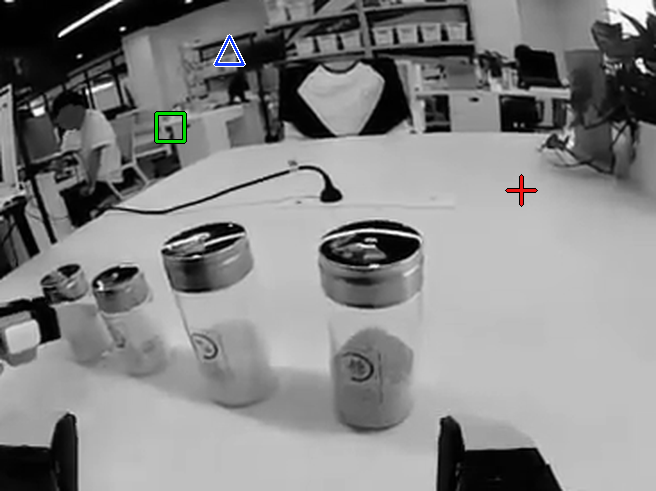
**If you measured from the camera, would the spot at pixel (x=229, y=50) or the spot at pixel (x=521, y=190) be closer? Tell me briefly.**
It looks like the spot at pixel (x=521, y=190) is nearer.

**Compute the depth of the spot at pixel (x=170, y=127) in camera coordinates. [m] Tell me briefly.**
Around 3.364 meters.

